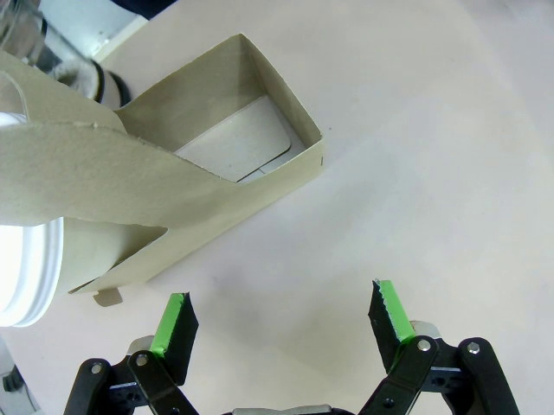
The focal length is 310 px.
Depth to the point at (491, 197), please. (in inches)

Approximately 9 inches.

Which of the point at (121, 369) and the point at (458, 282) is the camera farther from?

It would be the point at (458, 282).

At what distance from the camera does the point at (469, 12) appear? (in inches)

Roughly 9 inches.

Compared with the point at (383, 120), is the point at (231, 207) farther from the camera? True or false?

False

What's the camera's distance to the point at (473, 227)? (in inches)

It's roughly 9 inches from the lens.

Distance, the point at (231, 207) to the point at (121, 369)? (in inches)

About 5 inches.

